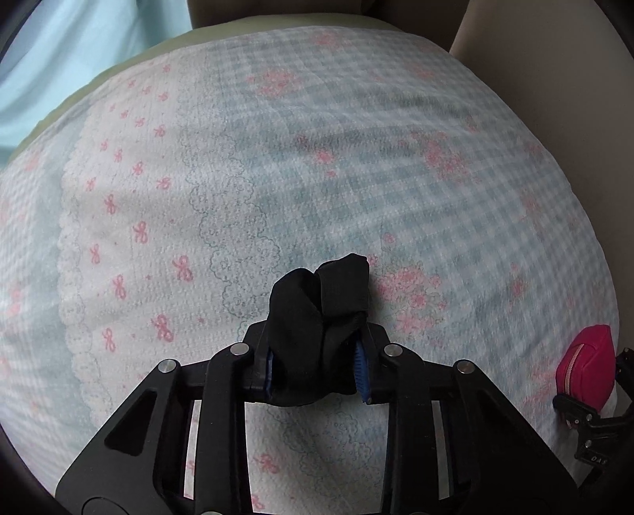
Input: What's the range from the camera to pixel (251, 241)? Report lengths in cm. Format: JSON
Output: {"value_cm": 11.7}
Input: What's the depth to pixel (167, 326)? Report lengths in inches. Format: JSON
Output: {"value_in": 3.9}
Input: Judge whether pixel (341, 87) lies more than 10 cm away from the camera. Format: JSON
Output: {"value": true}
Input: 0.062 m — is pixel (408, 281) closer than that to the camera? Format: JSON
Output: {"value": false}
